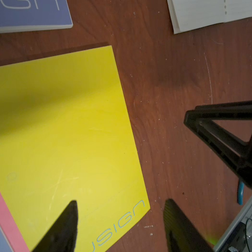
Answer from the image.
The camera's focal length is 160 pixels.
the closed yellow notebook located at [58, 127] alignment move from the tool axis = Left 6 cm, up 0 cm
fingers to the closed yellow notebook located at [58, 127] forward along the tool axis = 7 cm
